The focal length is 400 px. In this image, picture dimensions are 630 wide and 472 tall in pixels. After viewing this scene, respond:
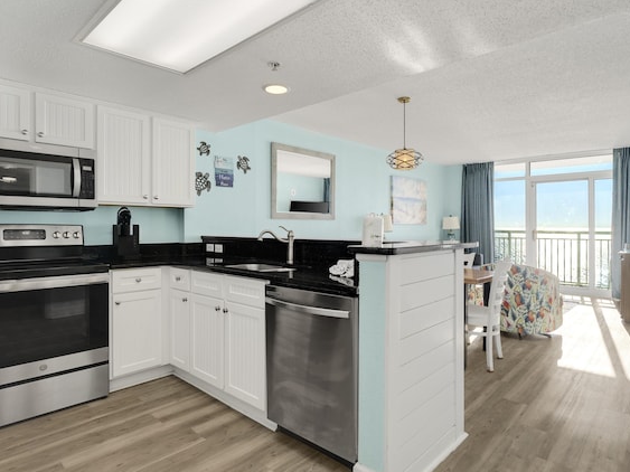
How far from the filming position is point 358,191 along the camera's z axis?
611 centimetres

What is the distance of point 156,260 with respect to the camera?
11.0 ft

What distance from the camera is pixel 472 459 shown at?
208 cm

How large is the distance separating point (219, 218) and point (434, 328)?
2695 mm

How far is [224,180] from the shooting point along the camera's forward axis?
414cm

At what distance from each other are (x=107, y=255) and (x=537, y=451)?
3336 mm

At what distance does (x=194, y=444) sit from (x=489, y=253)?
6.95m

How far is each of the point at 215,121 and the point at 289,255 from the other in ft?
5.03

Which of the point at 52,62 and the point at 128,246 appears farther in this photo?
the point at 128,246

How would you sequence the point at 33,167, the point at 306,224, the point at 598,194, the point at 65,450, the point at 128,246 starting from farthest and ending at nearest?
the point at 598,194
the point at 306,224
the point at 128,246
the point at 33,167
the point at 65,450

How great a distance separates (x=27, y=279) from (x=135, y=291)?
2.33 feet

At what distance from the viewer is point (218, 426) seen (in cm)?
239

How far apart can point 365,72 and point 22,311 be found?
2.57 m

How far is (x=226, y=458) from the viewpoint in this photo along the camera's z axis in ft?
6.77

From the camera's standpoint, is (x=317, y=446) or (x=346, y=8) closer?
(x=346, y=8)

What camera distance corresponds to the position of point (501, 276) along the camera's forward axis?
3457 mm

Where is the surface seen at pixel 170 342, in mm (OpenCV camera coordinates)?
(-1145, 847, 3107)

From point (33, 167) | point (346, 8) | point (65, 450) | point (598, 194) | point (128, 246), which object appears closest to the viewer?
point (346, 8)

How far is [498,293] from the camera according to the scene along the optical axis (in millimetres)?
3495

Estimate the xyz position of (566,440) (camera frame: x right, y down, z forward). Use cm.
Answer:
(142, 115, 227)

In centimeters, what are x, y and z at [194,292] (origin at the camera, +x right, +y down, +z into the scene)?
(-88, 41, 285)

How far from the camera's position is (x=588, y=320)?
5138 mm

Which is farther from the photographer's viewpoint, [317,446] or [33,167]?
[33,167]
